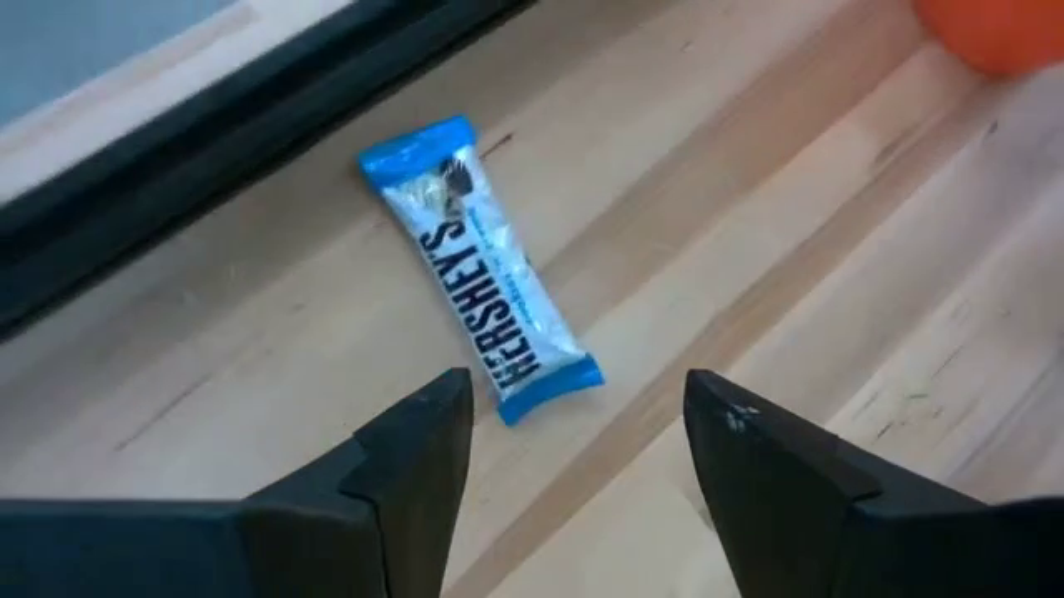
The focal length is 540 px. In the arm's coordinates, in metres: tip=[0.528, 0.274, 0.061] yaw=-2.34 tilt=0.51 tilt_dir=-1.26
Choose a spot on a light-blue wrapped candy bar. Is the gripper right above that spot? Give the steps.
Light-blue wrapped candy bar: pixel (482, 316)
Where the gripper would land: (526, 384)
Gap right in the picture ~ -0.014 m
Gap up in the picture ~ 0.020 m
Picture right, in the arm's axes = (cos(yaw), sin(yaw)) = (cos(-2.34), sin(-2.34)) = (-0.696, -0.718)
Picture up, in the arm's axes = (-sin(yaw), cos(yaw)) = (0.718, -0.696)
Move = gap right * picture right + gap up * picture up = -0.014 * (-0.696, -0.718) + 0.020 * (0.718, -0.696) = (0.024, -0.004) m
Target = tip + move = (0.528, 0.274) + (0.024, -0.004) = (0.552, 0.270) m
Length of the move = sqrt(0.024**2 + (-0.004)**2) = 0.024 m
Lined up (within 0.02 m)? 0.024 >= 0.02, so no
